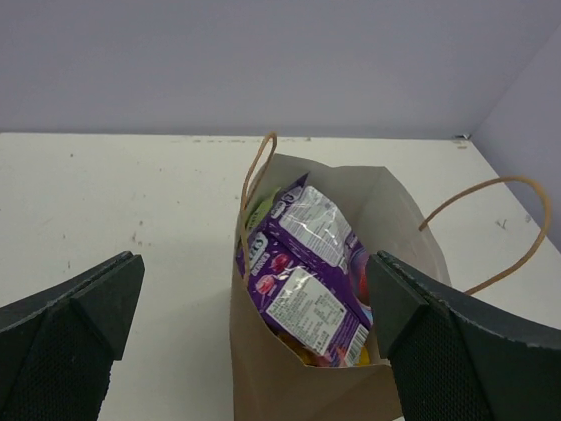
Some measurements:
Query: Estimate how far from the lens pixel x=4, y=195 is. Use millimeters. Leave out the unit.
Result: 561
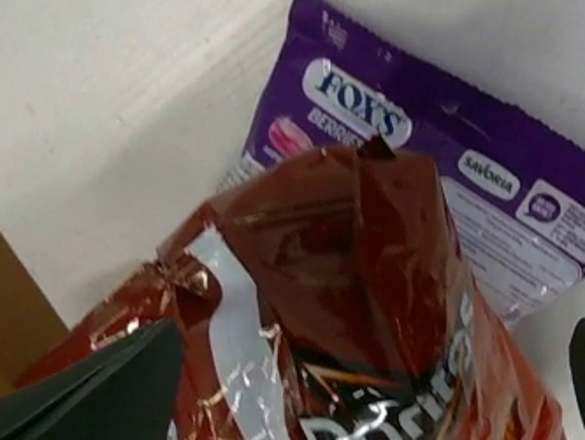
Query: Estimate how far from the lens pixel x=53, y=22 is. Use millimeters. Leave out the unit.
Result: 282
